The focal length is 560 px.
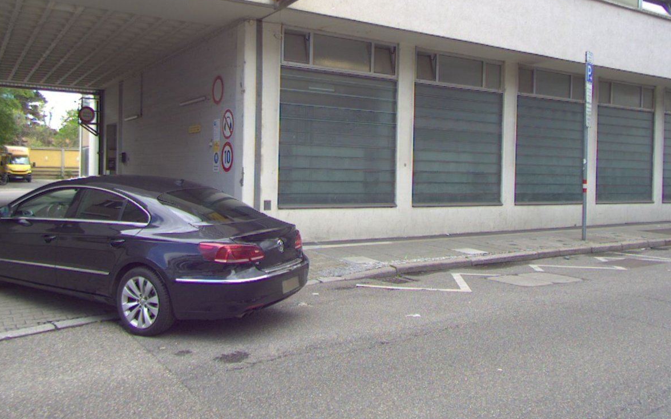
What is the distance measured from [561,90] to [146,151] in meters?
11.8

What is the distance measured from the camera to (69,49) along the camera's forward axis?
42.9ft

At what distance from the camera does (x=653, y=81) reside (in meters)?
17.9

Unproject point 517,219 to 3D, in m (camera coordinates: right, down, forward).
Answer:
(4.53, 0.21, 14.80)

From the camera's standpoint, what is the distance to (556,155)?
52.1 feet

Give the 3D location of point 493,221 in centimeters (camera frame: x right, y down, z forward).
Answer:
(383, 25, 1431)

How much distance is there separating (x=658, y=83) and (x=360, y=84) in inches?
452

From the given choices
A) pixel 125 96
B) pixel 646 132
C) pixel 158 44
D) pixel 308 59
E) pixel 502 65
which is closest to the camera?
pixel 308 59

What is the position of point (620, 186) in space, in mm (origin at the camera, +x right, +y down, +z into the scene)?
(8396, -694, 17718)

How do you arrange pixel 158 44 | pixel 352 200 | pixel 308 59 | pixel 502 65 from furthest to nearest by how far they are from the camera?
pixel 502 65, pixel 158 44, pixel 352 200, pixel 308 59

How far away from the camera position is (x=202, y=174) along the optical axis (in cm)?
1162

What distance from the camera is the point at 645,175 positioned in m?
18.2

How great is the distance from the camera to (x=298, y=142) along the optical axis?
437 inches

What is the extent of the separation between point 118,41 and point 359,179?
6299 mm

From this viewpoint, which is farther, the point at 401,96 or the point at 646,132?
the point at 646,132

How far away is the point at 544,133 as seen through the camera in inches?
603

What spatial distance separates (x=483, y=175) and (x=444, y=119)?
2150 mm

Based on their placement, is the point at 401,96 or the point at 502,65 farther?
the point at 502,65

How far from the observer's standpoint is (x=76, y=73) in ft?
55.1

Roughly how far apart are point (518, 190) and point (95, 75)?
513 inches

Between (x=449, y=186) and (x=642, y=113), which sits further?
(x=642, y=113)

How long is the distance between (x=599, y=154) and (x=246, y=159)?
36.6 ft

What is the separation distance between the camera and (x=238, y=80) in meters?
10.1
